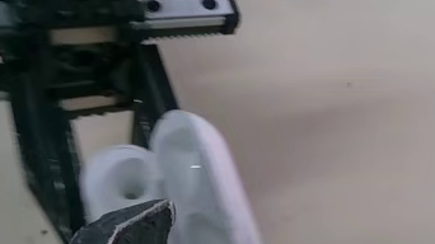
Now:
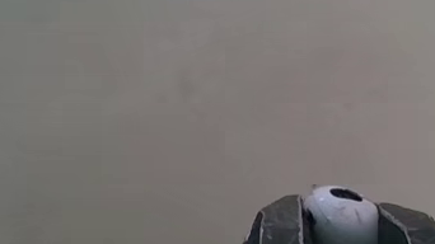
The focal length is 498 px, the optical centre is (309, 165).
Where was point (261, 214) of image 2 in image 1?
on the gripper
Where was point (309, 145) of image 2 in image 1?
out of view
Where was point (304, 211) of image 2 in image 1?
on the gripper
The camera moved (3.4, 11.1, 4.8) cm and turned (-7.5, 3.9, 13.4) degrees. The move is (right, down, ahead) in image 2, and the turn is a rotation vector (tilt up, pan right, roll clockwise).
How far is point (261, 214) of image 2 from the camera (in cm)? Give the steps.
Same point in image 1: it moves with the camera, so can't triangulate
Estimated depth ~ 8.4 cm
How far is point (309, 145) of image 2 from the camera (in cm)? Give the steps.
Same point in image 1: out of view, so can't triangulate
Estimated depth ~ 12.7 cm
